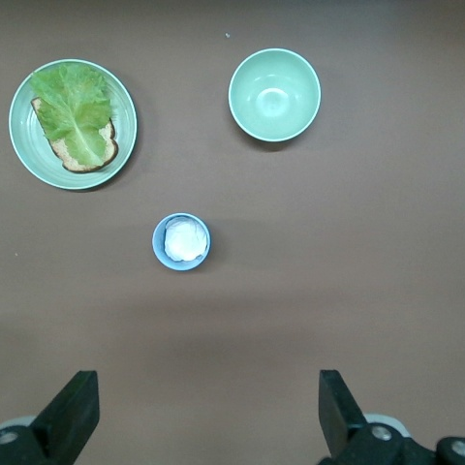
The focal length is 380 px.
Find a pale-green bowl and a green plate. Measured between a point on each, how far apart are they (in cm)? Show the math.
Pale-green bowl: at (274, 89), depth ≈ 58.4 cm
Green plate: at (31, 145), depth ≈ 59.2 cm
Gap across the image ≈ 39.4 cm
Depth gap = 59.2 - 58.4 = 0.8 cm
Distance = √(gap across the image² + depth gap²) = √(39.4² + 0.8²) = 39.4 cm
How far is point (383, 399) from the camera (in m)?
0.635
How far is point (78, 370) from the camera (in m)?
0.634
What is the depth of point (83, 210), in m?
0.614
